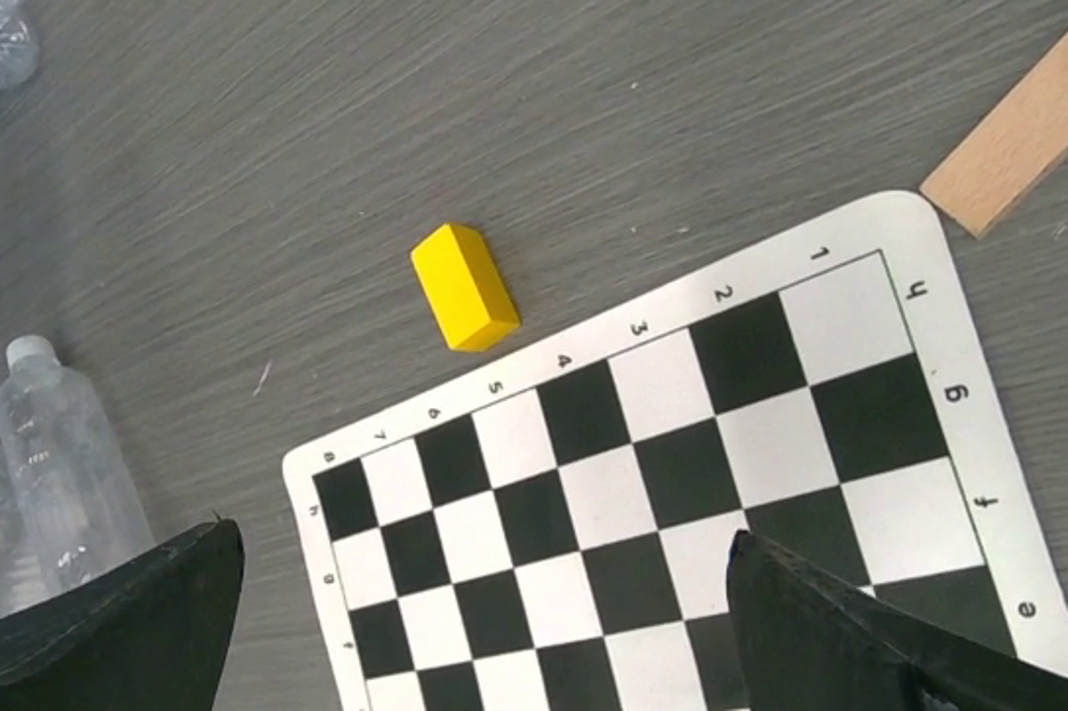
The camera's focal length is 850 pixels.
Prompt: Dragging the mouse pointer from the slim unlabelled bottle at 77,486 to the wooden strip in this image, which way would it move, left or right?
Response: Right.

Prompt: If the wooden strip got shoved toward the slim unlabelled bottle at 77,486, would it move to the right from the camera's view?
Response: No.

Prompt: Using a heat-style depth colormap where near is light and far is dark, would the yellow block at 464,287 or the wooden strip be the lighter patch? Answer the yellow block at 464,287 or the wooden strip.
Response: The wooden strip.

